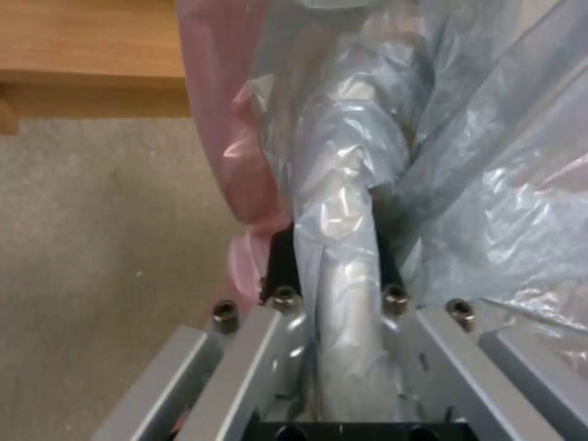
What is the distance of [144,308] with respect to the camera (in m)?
0.288

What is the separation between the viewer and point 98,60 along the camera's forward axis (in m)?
0.278

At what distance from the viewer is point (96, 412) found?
0.849 ft

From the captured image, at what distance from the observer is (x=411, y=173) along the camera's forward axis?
13.4 cm

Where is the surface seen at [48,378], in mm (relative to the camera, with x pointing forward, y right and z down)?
(253, -210, 101)

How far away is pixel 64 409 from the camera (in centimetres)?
25.2

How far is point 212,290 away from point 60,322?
0.440 feet

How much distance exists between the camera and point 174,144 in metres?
0.339

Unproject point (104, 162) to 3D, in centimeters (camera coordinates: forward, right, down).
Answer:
(31.2, -19.9, -4.6)

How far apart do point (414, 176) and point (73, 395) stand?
30.2 cm

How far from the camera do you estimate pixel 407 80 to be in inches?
4.83

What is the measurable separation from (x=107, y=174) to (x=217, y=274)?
138 millimetres

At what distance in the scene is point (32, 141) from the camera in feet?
0.976

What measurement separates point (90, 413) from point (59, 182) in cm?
16.9
